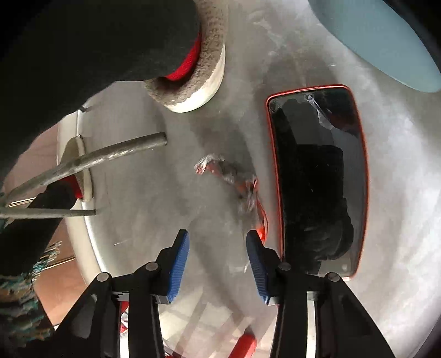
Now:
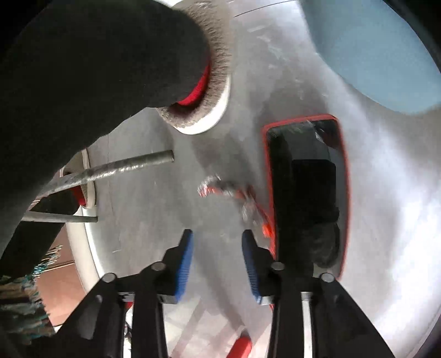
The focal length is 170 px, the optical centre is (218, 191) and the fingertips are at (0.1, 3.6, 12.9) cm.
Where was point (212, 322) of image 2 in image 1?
[215, 313]
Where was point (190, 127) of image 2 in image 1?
[182, 104]
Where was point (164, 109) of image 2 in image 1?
[153, 86]
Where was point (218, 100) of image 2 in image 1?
[212, 70]
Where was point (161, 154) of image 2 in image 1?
[152, 137]
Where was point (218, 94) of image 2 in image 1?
[211, 64]
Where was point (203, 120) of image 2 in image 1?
[196, 94]
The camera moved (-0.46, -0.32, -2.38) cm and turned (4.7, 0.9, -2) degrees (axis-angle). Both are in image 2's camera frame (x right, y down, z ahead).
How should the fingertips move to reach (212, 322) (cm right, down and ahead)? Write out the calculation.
Same point in image 1: (215, 313)
Lens distortion: too large to triangulate
Depth by eye ~ 24.7 cm
Right of the camera ~ -1.1 cm
Down from the camera ~ 24.3 cm
From the fingertips = (right, down, depth) - fingertips = (-1.1, 24.3, 24.7) - (0.1, 3.6, 12.9) = (-1.2, 20.7, 11.8) cm
Is that point where the fingertips would close? no
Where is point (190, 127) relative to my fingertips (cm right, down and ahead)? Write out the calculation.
Same point in image 1: (182, 104)
Lens distortion: too large to triangulate
Depth by eye ~ 18.8 cm
Right of the camera ~ -3.3 cm
Down from the camera ~ -7.5 cm
From the fingertips = (right, down, depth) - fingertips = (-3.3, -7.5, 18.8) - (0.1, 3.6, 12.9) = (-3.4, -11.1, 5.9) cm
Is that point where the fingertips would close? no
